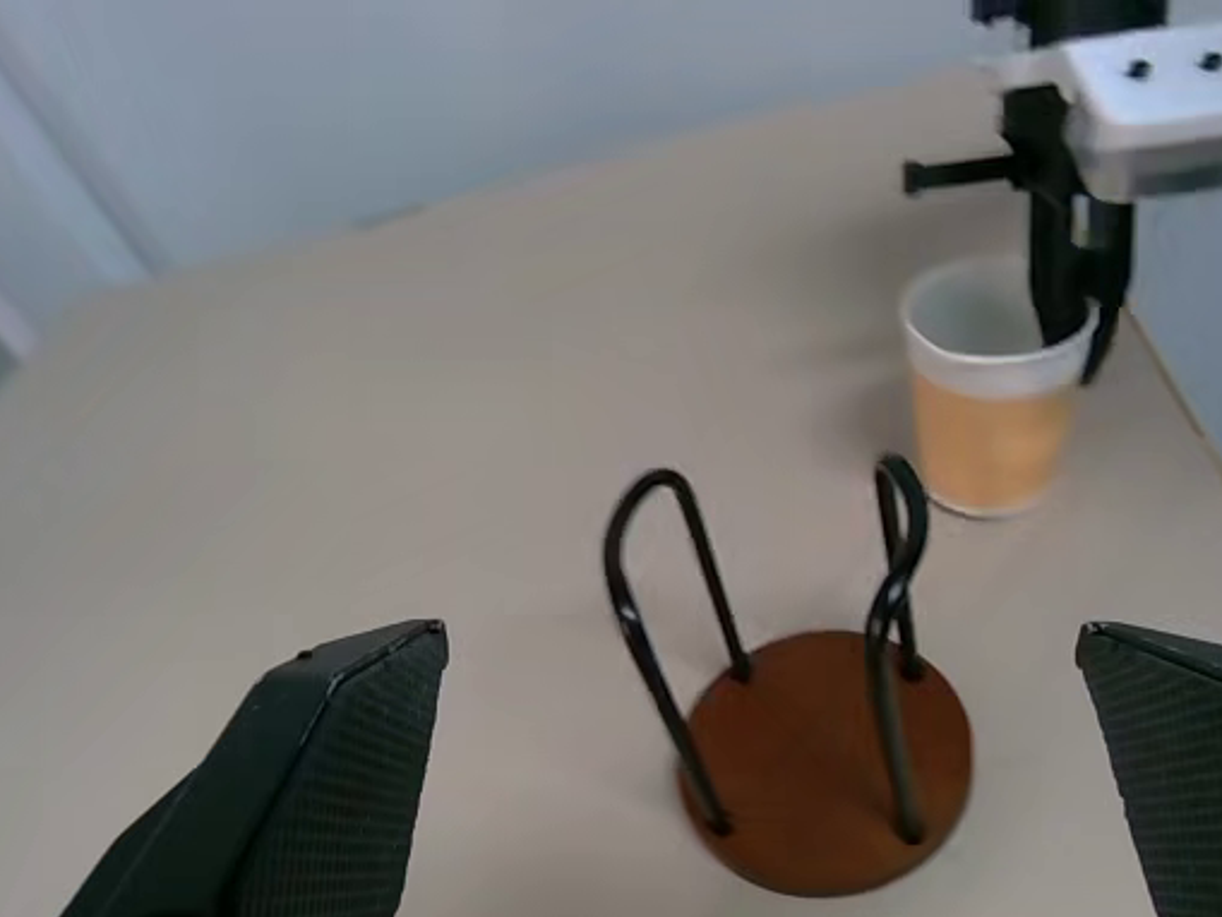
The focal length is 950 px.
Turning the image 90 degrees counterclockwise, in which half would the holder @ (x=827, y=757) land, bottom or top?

top

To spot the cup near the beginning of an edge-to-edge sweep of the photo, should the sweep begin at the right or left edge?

right

